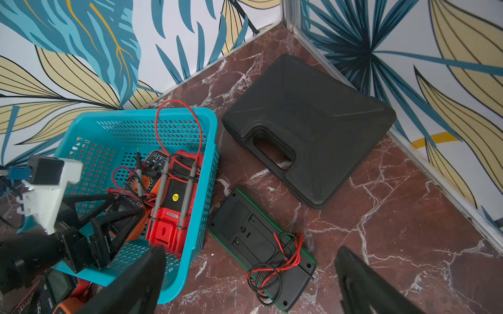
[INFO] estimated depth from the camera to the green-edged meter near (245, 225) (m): 0.298
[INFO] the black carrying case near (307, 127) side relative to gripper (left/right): right
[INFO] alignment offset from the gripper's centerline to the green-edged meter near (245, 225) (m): 0.004 to the left, 0.145 down
